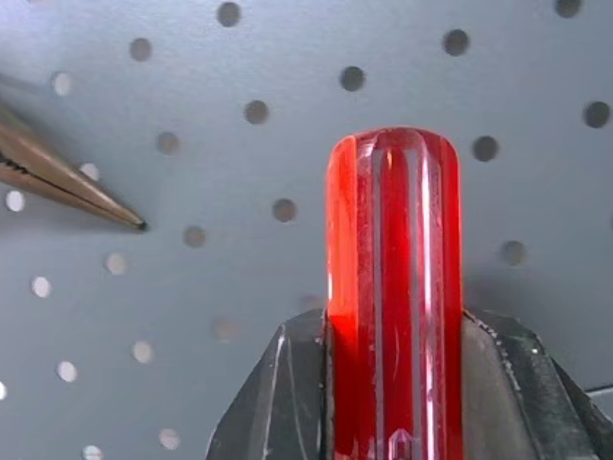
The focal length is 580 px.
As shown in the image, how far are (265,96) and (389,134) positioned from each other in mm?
55

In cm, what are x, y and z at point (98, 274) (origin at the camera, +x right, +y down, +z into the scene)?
(-5.7, 1.2, 16.0)

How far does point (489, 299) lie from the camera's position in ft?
0.444

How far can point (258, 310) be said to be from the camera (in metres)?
0.150

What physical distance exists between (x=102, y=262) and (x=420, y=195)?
0.324 feet

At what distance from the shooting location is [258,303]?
15.0 centimetres

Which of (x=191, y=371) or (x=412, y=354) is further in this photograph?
(x=191, y=371)

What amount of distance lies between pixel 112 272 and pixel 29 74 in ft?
0.186

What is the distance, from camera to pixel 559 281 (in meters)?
0.131

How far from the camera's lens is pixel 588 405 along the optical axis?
0.223 feet

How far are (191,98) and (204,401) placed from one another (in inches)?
3.14

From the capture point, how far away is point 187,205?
6.01 inches

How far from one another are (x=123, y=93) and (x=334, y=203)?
0.260 ft

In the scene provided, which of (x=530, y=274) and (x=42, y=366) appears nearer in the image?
(x=530, y=274)

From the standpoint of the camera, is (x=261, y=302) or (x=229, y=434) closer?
(x=229, y=434)

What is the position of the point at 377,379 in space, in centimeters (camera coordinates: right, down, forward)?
(1.1, 2.4, 9.1)

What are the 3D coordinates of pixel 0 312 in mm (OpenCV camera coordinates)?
(-88, 24, 169)

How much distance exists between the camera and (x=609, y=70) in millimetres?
127

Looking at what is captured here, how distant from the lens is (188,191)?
0.152 m

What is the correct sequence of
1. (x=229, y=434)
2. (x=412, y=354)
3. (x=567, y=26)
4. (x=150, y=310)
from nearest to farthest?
(x=229, y=434) < (x=412, y=354) < (x=567, y=26) < (x=150, y=310)

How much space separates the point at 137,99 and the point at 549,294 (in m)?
0.114

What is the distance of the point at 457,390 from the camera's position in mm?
93

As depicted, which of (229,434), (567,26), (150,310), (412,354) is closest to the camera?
(229,434)
